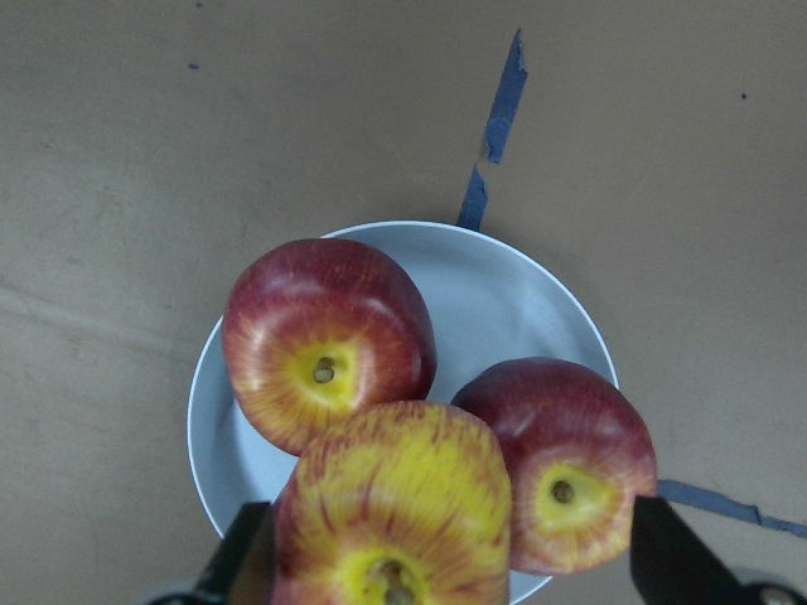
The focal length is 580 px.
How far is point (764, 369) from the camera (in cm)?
26.0
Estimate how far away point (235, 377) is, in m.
0.191
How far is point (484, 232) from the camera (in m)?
0.249
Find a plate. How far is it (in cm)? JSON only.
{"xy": [497, 305], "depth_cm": 24.9}
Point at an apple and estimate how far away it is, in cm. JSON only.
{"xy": [329, 334], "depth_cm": 18.3}
